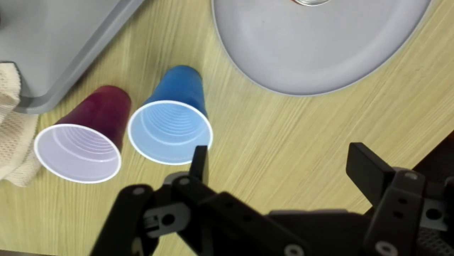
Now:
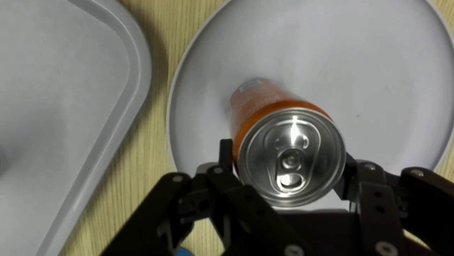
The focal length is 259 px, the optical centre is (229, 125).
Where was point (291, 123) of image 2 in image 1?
out of view
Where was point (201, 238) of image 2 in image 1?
[210, 66]
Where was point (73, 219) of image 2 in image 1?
[126, 15]
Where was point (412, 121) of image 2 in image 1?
[389, 16]
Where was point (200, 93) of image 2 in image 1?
out of view
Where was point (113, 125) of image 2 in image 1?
out of view
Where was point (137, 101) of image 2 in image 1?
out of view
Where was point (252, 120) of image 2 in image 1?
out of view
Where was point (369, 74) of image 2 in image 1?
out of view
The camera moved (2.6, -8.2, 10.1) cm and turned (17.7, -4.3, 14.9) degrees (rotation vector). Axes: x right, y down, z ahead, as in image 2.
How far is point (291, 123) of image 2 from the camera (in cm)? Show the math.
Match in image 1: out of view, so can't triangulate
Depth by eye ≈ 13.5 cm
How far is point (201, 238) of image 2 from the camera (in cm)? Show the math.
Match in image 1: (210, 66)
Lens distortion: small
Without the rotation = (210, 66) rotated by (-17.7, 4.3, -14.9) degrees = (226, 150)
Shift in y = 150 - 238 = -88 px
Pixels from centre = 150 - 125 = 25 px
Depth = (focal length × move down - pixels from centre × move ahead) / shift = (259 × (-8.2) - 25 × 10.1) / (-88) = (-2123.8 - 252.5) / (-88) = -2376.3 / (-88) = 27.0 cm
